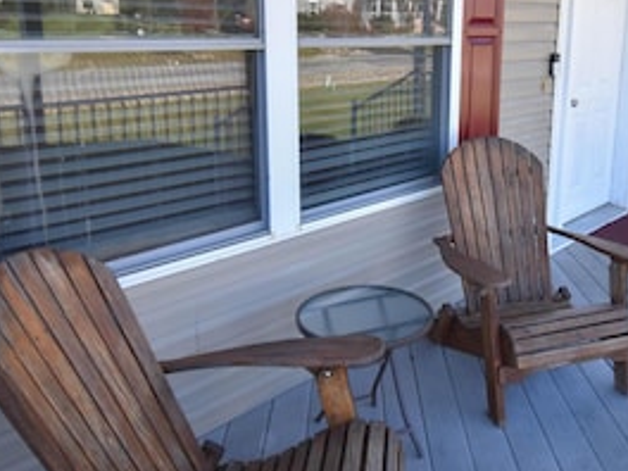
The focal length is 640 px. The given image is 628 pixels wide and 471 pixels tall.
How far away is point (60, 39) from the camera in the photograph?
6.20 feet

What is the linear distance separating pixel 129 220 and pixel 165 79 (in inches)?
18.5

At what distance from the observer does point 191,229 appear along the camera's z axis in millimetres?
2359

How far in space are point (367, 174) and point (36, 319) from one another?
1631 mm

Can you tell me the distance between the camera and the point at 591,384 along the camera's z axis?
2.64 meters

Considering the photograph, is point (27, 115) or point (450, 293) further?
point (450, 293)

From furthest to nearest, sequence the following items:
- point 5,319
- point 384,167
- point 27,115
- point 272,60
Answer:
point 384,167
point 272,60
point 27,115
point 5,319

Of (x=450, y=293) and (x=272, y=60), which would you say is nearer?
(x=272, y=60)

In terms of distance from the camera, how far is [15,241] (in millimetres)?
2015

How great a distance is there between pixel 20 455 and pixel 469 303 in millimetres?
1672

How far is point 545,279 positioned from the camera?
2852 millimetres

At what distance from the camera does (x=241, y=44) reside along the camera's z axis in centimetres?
221

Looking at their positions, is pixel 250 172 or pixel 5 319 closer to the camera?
pixel 5 319

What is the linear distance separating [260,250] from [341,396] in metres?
0.84

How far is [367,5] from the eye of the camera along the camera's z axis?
2624 mm

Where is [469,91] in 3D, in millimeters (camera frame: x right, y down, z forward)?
(794, -729, 3072)

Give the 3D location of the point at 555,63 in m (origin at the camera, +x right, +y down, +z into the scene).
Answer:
(1.46, -1.04, 3.57)

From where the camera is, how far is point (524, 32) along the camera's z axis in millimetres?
3309

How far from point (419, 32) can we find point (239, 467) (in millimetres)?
1973

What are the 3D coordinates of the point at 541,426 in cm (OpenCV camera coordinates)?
(87, 71, 240)

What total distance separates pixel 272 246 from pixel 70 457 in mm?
1194

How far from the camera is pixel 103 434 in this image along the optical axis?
5.25ft

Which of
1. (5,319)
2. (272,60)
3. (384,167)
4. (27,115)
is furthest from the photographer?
(384,167)
